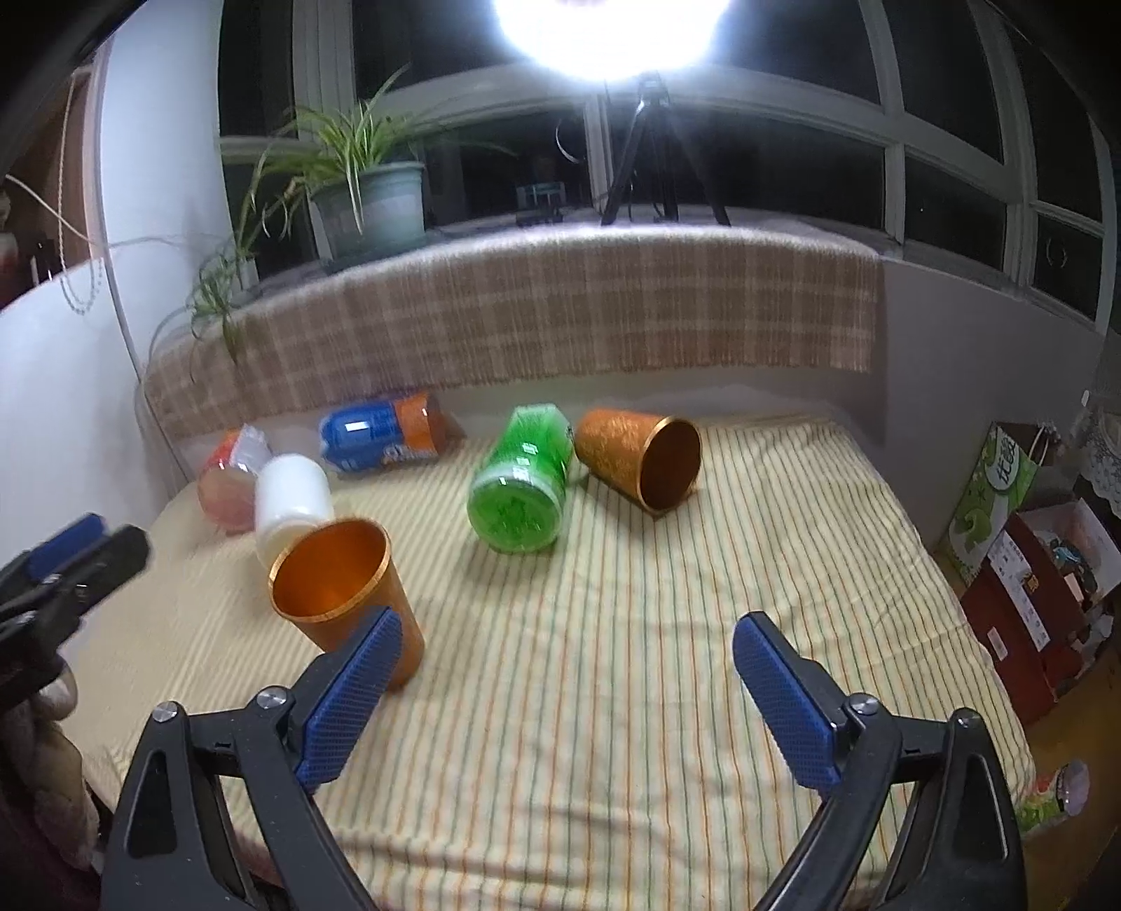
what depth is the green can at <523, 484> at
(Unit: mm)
270 mm
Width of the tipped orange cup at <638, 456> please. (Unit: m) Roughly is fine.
0.06 m
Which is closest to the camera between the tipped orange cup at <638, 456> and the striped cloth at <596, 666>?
the striped cloth
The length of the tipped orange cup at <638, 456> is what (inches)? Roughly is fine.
4 in
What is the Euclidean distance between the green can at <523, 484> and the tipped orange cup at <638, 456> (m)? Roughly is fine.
0.08 m
